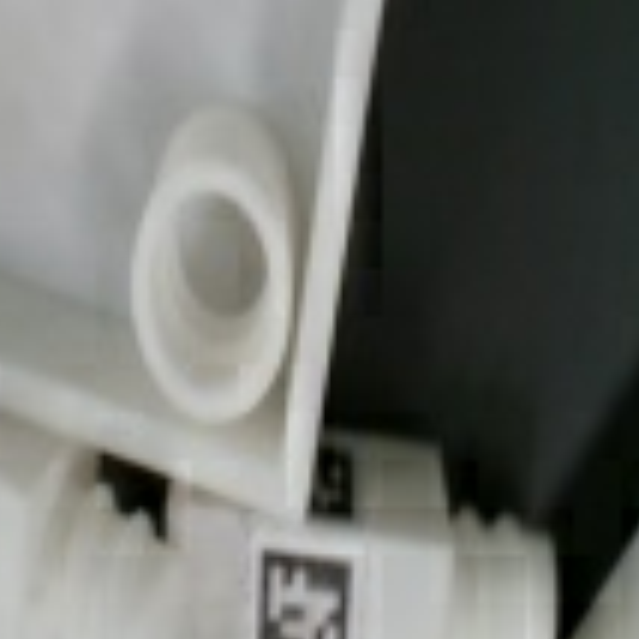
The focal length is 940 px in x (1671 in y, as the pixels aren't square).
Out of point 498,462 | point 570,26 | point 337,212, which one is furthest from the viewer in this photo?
point 498,462

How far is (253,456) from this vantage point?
20.1cm

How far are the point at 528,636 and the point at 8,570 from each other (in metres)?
0.12

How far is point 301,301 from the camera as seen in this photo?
19.7cm

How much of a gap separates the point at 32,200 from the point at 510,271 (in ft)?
0.36

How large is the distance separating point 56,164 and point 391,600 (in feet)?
0.31

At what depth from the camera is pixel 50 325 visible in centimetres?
21.1

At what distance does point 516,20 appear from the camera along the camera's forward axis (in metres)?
0.21

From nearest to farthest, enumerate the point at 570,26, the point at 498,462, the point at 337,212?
the point at 337,212, the point at 570,26, the point at 498,462

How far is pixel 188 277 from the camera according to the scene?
0.707 ft

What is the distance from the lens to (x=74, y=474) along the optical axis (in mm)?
201

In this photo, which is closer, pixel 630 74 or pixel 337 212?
pixel 337 212

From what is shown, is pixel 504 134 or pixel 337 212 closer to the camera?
pixel 337 212

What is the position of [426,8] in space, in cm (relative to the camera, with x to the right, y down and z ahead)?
(2.4, -3.9, 20.9)

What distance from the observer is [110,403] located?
0.653 ft

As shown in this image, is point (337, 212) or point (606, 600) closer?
point (337, 212)

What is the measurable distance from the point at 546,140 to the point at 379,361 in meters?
0.05

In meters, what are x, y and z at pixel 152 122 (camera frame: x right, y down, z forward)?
(-0.037, -0.025, 0.211)

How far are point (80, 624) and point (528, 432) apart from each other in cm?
10.9

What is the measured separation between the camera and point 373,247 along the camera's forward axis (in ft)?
0.73

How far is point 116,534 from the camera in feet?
0.64

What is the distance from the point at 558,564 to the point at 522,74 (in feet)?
0.24

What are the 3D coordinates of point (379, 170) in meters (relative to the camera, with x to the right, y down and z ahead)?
(0.014, -0.019, 0.217)
